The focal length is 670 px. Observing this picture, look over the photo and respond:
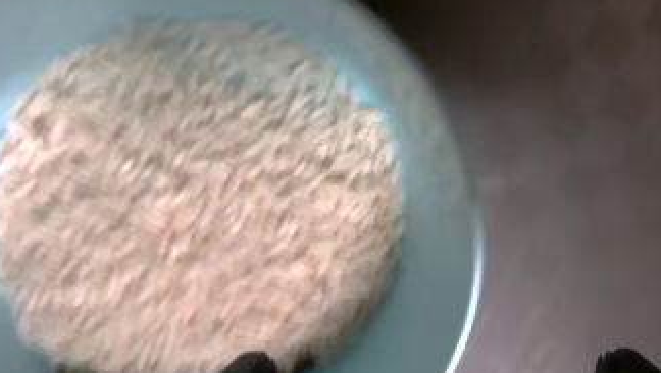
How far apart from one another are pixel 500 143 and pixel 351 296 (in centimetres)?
5.6

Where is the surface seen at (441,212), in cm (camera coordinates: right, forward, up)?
(2.7, 15.8, -0.6)

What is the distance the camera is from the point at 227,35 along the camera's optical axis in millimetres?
161

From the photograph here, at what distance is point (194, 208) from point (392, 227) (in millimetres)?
49

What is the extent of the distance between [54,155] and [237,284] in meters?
0.053

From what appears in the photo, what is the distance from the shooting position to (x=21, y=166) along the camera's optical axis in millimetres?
169

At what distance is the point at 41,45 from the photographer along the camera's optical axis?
0.523 ft

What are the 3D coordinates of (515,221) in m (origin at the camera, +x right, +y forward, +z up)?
(0.050, 0.175, -0.010)

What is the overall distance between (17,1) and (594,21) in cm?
13.2

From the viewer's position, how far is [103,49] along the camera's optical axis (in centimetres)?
16.3

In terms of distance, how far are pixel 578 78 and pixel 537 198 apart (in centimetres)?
3.4

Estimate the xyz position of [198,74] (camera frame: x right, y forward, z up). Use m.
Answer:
(-0.031, 0.163, 0.027)

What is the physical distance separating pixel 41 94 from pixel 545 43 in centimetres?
12.2

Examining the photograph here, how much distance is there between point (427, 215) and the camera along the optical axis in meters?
0.162

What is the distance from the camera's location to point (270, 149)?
6.56 inches

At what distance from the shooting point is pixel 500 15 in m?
0.161

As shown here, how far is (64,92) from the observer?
0.544 ft

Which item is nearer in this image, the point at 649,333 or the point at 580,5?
the point at 580,5

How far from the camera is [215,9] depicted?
158 millimetres
